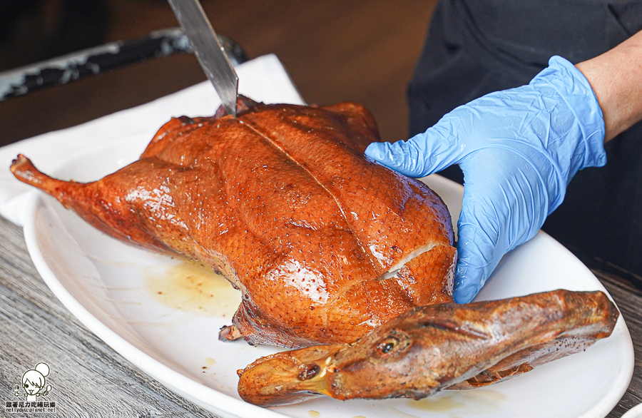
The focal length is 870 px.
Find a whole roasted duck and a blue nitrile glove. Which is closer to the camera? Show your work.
Whole roasted duck: pixel (324, 256), depth ≈ 50.8 cm
Blue nitrile glove: pixel (507, 161), depth ≈ 57.0 cm
Depths: 50.8 < 57.0
Closer to the camera: whole roasted duck
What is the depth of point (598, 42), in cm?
69.0
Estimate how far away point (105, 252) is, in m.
0.656
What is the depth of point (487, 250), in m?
0.554
